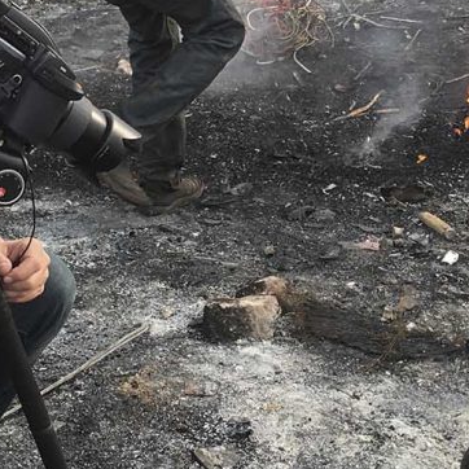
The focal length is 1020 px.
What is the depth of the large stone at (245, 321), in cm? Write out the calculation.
Opposite edges: (201, 320), (280, 315)
Real size ≈ 29.3 cm
Size in the image = sqrt((280 - 201)^2 + (320 - 315)^2) = 79 px
Depth = focal length * real size / size in the image = 1020 * 29.3 / 79 = 378.3 cm
